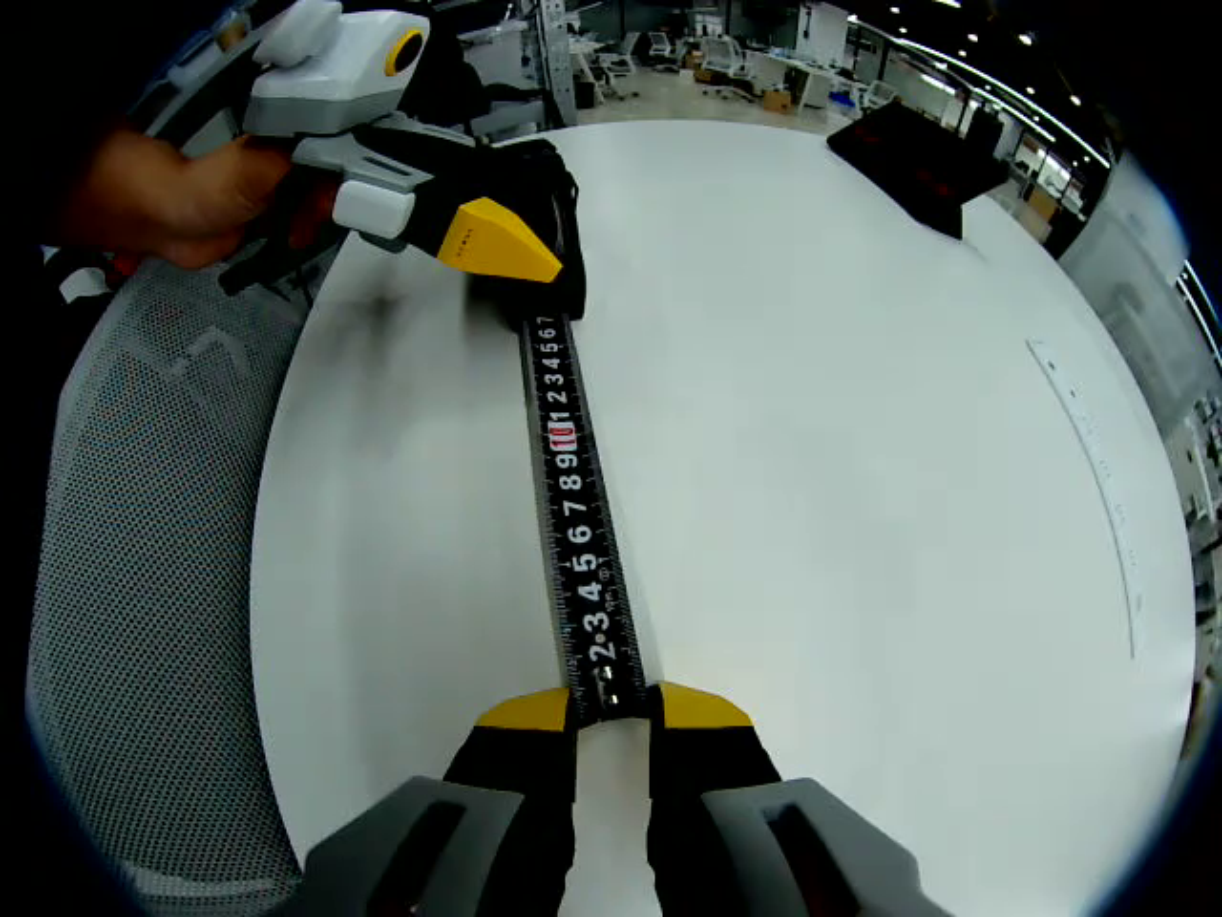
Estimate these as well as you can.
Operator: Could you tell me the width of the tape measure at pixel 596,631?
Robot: Maybe 0.9 in.
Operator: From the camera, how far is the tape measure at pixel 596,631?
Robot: I'd estimate 4.4 in.
